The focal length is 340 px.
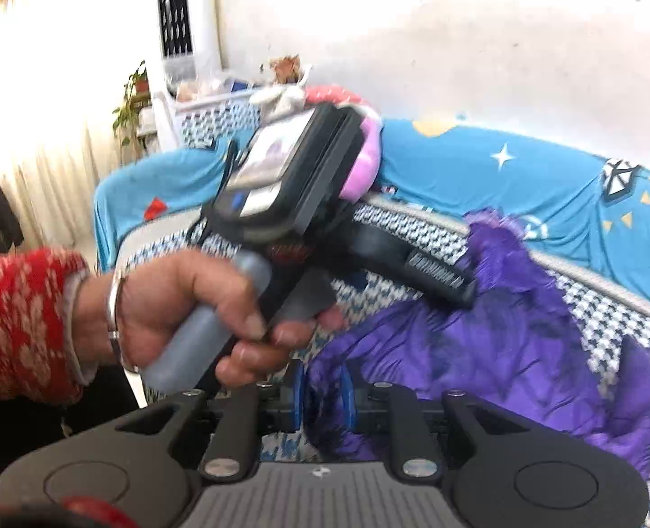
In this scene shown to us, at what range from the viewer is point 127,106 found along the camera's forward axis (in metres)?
1.572

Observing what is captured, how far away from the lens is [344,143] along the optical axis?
0.165m

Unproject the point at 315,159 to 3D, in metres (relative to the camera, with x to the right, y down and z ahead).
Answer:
(-0.005, -0.053, 0.163)

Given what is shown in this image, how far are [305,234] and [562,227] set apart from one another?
1.432ft

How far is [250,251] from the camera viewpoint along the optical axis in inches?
7.25

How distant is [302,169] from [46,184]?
8.469 ft

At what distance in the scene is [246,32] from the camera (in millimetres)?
1197

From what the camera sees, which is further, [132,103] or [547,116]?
[132,103]

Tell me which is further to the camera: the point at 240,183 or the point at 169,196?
the point at 169,196

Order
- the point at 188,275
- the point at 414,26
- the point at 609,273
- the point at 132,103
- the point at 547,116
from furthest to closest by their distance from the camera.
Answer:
the point at 132,103, the point at 414,26, the point at 547,116, the point at 609,273, the point at 188,275

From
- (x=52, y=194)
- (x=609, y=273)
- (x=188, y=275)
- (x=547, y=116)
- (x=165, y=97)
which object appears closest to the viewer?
(x=188, y=275)

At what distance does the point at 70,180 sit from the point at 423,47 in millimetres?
2380

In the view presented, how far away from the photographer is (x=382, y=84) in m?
0.753

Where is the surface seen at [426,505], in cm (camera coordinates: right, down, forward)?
(1.7, 4.0, 4.4)

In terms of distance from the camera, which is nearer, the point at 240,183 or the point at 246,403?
the point at 246,403

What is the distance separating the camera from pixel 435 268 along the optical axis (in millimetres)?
181

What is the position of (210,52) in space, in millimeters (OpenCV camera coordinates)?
(-526, -1008, 1287)

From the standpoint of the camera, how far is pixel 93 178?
1937 millimetres

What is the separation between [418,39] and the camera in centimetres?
61.0

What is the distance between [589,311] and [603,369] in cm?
9.4

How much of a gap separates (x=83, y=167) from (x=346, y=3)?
2098mm

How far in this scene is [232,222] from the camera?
184 millimetres

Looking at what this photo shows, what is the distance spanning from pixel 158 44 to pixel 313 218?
1.582 m
